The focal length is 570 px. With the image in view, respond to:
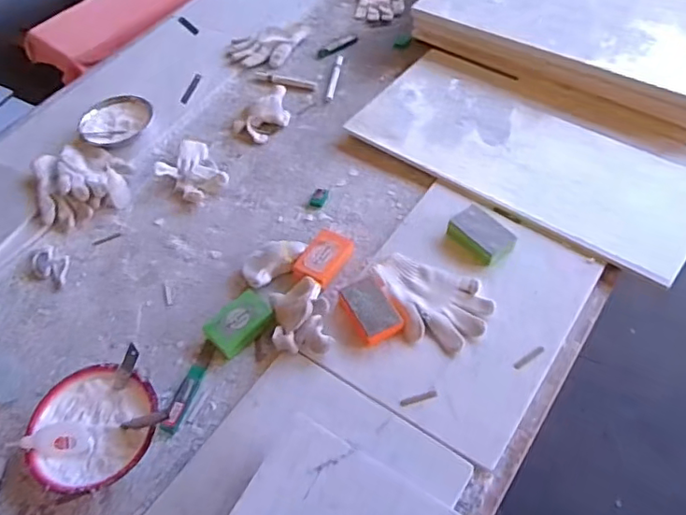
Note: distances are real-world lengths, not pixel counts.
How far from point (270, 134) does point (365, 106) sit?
0.665ft

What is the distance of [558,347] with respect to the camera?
0.816 meters

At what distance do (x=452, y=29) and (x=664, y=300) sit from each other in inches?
42.93

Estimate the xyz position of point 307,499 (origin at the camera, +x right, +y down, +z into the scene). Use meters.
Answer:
(-0.042, 0.287, 0.661)

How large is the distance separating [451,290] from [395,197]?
0.222 meters

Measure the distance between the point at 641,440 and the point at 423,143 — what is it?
109.8cm

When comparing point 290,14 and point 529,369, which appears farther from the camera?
point 290,14

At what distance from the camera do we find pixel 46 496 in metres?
0.728

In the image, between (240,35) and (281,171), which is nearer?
(281,171)

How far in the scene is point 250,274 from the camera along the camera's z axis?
0.901m

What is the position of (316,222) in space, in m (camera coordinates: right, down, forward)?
(-0.048, -0.061, 1.001)

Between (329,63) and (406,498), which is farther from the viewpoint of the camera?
(329,63)

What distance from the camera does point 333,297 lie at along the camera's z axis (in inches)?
34.97

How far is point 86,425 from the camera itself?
760 millimetres

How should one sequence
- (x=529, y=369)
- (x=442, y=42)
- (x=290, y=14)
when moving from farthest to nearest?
(x=290, y=14) > (x=442, y=42) > (x=529, y=369)

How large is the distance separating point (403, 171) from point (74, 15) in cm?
145.2

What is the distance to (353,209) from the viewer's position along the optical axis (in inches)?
39.42

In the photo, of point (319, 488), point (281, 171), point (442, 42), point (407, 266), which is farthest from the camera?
point (442, 42)

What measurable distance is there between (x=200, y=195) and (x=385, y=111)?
40.6 centimetres

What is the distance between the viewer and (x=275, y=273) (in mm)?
904

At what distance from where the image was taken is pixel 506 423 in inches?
29.62

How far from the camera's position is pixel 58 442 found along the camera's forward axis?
0.725 m

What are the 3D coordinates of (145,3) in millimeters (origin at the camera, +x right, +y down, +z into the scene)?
(-665, -854, 1895)
